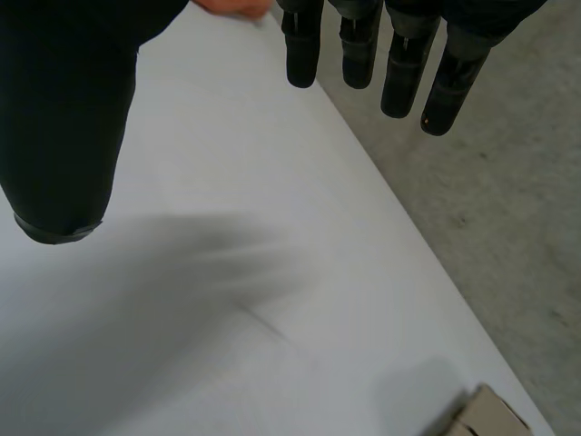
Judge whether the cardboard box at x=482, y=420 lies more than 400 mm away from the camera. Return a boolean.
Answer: false
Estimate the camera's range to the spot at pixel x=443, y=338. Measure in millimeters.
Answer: 463 mm
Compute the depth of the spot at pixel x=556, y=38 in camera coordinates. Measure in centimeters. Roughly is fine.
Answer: 56 cm
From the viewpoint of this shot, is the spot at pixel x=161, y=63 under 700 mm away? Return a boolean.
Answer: true
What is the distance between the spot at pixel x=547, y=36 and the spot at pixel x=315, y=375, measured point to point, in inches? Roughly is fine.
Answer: 25 in
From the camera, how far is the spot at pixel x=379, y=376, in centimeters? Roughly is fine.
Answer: 31 cm
